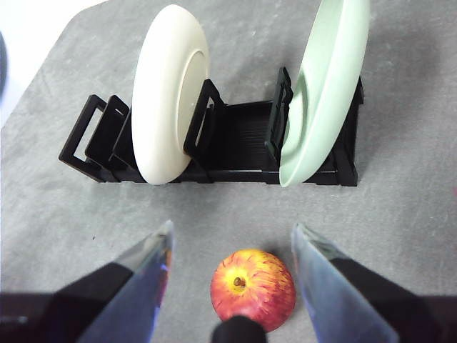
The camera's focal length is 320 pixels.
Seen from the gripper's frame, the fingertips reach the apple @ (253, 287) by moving 2 centimeters right, 11 centimeters down and 10 centimeters forward.
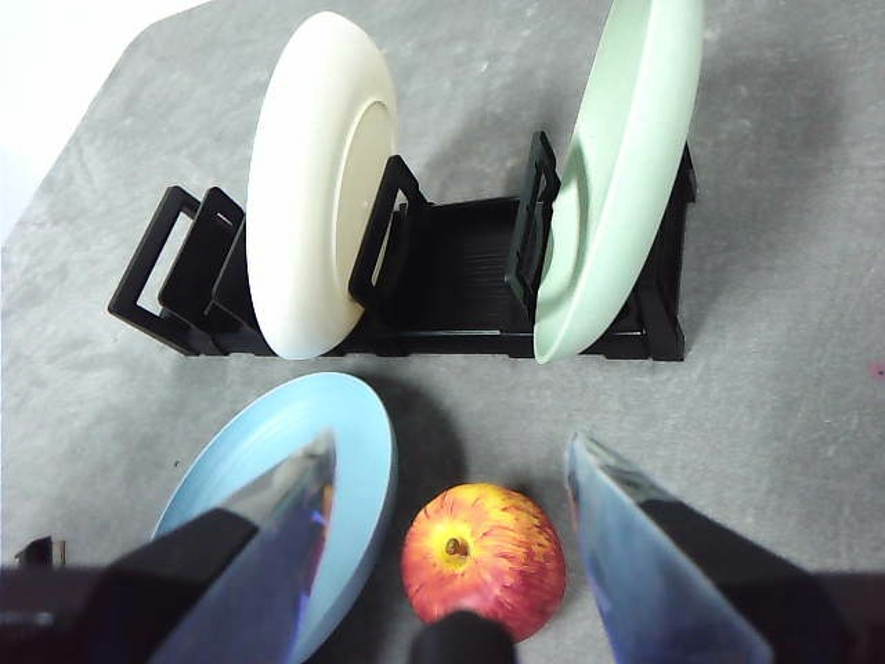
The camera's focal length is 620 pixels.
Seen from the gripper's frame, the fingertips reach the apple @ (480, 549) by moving 1 centimeter right, 11 centimeters down and 10 centimeters forward.
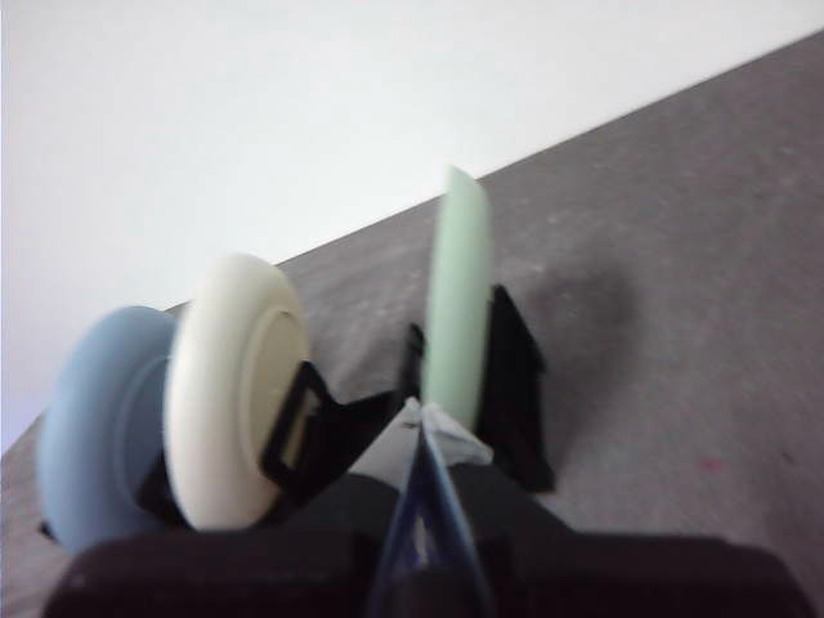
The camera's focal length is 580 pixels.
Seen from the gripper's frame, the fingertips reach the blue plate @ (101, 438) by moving 22 centimeters left, 16 centimeters down and 22 centimeters forward.
